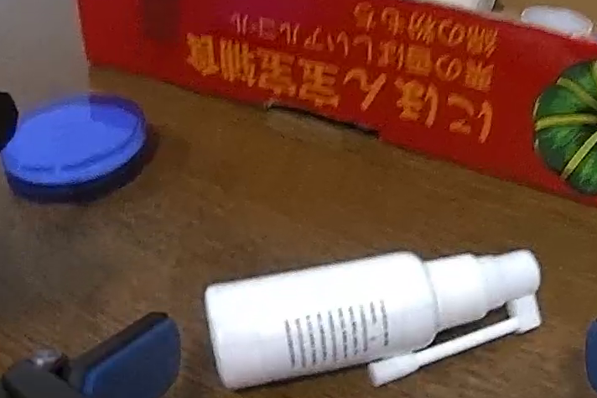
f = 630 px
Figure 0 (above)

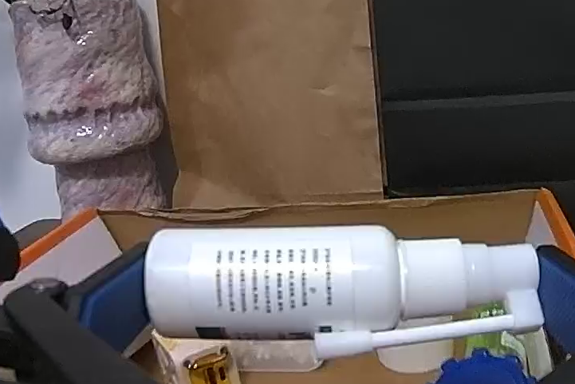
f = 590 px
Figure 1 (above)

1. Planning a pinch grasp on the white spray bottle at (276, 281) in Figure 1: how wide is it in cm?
approximately 2.9 cm
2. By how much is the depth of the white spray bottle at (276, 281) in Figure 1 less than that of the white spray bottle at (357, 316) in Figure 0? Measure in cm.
4.0 cm
